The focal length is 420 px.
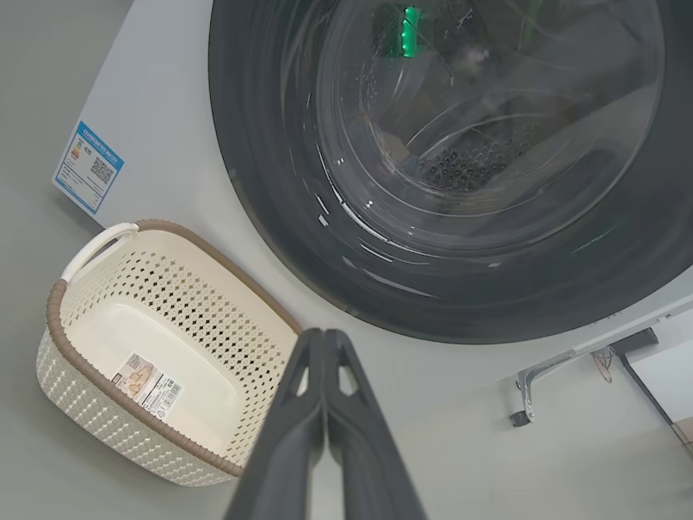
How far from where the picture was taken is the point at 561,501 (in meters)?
1.151

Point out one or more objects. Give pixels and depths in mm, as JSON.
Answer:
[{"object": "basket", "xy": [126, 428], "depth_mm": 349}]

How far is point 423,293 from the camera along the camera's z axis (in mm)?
447

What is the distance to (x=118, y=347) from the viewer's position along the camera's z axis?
0.481 metres

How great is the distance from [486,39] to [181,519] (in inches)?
22.41

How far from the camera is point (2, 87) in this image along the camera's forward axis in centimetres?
56.9

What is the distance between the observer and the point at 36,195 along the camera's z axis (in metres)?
0.521

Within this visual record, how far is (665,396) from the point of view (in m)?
3.062

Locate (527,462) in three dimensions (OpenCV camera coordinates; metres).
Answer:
(0.476, 0.535, 1.132)

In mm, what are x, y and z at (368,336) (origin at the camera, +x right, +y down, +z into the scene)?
(28, 96, 528)

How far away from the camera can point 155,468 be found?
1.279 ft

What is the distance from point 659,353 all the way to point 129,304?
3446 millimetres

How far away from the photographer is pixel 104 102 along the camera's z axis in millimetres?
449

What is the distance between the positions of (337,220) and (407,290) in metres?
0.103

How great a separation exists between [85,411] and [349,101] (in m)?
0.384

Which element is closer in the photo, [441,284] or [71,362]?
[71,362]

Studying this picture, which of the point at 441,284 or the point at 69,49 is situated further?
the point at 69,49

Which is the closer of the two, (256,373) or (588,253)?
(588,253)
